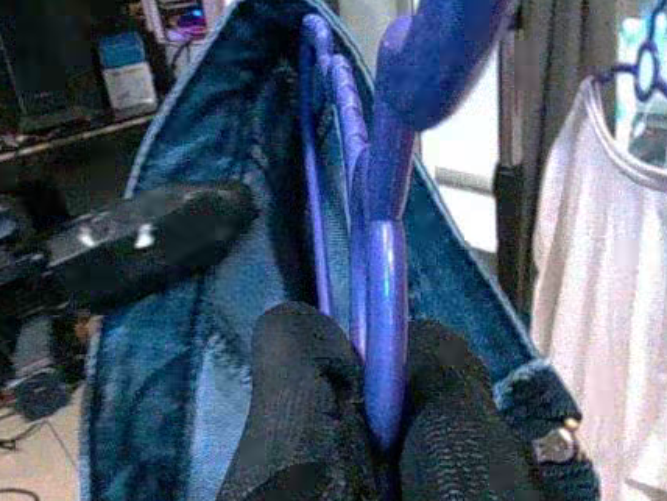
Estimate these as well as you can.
Is pixel 30,409 more remote from the camera than pixel 628,403?
no
Along the viewing direction, how far away is pixel 382,500?
6.6 centimeters
For this image, determine the depth of pixel 307,138.
20.7 centimeters
